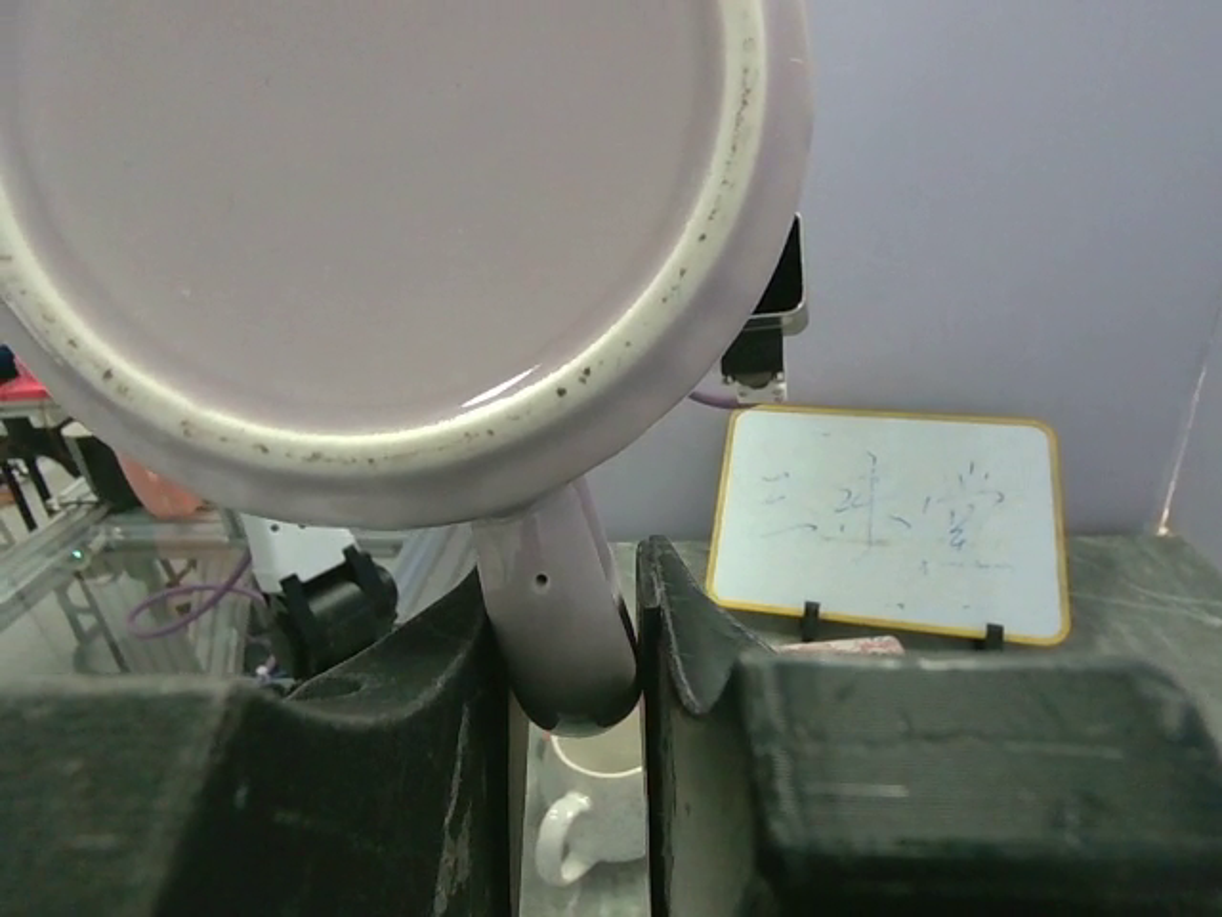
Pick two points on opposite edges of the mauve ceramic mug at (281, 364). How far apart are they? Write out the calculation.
Physical span ≈ 7.4 cm
Edge pixels: (31, 364), (713, 364)
Span in pixels = 713 - 31 = 682 px
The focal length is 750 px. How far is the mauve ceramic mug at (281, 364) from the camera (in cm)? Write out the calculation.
Distance from the camera = focal length · physical span / span in pixels = 750 · 7.4 / 682 = 8.1 cm
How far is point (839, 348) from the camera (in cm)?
74.4
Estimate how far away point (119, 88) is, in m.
0.075
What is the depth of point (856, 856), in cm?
3.2
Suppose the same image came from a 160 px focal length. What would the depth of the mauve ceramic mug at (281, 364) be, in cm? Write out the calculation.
Distance from the camera = focal length · physical span / span in pixels = 160 · 7.4 / 682 = 1.7 cm
